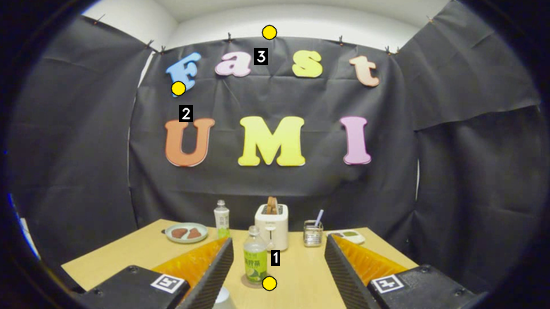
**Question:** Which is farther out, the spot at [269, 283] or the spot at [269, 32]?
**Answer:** spot at [269, 32]

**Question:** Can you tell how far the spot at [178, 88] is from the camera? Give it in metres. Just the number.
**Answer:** 1.003

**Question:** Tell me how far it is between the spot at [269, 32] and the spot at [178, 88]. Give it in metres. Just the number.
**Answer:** 0.782

